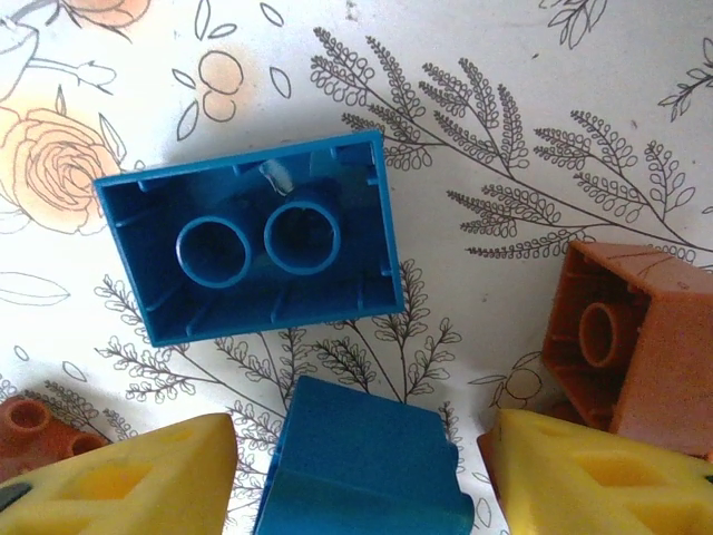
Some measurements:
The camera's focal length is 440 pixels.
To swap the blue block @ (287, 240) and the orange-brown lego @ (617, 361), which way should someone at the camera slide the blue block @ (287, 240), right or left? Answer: Right
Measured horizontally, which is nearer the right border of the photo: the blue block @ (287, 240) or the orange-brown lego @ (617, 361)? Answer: The orange-brown lego
